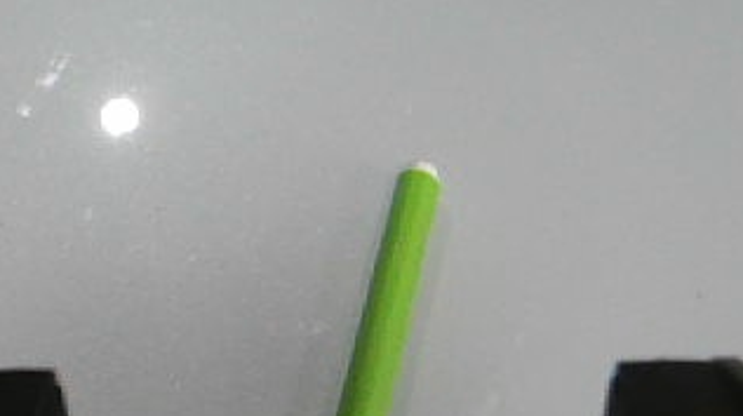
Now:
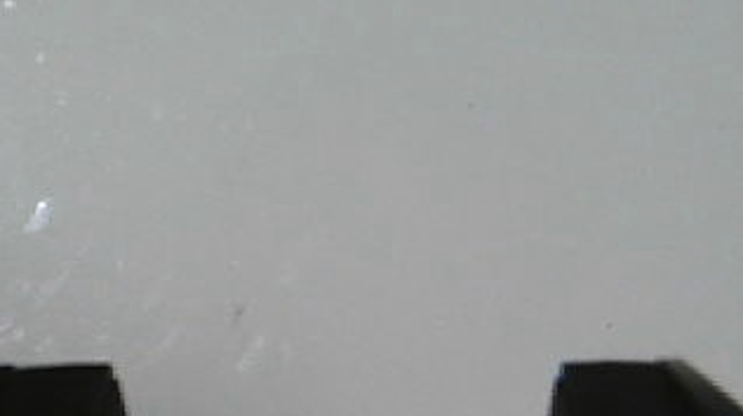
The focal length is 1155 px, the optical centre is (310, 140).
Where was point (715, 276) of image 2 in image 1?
out of view
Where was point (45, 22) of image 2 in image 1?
[300, 241]
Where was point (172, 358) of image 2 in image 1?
out of view
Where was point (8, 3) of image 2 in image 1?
[266, 225]
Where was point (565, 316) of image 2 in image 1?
out of view
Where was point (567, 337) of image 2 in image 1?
out of view
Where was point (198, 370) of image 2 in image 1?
out of view
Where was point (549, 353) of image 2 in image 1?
out of view
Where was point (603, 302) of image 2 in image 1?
out of view
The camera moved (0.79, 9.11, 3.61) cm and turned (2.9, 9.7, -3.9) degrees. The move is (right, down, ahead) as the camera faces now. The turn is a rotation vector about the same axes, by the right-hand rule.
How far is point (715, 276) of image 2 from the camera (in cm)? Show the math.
Match in image 1: out of view, so can't triangulate
Depth by eye ≈ 35.2 cm
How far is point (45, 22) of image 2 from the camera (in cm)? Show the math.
Match in image 1: (300, 241)
Lens distortion: small
With the camera's turn undone = (300, 241) rotated by (-2.9, -9.7, 3.9) degrees = (93, 295)
Disparity in y = 295 - 22 = 273 px
Pixels from centre = 295 - 140 = 155 px
Depth = (focal length · move down - pixels from centre · move ahead) / disparity = (1155 · 9.11 - 155 · 3.61) / 273 = (10522.05 - 559.55) / 273 = 9962.5 / 273 = 36.5 cm
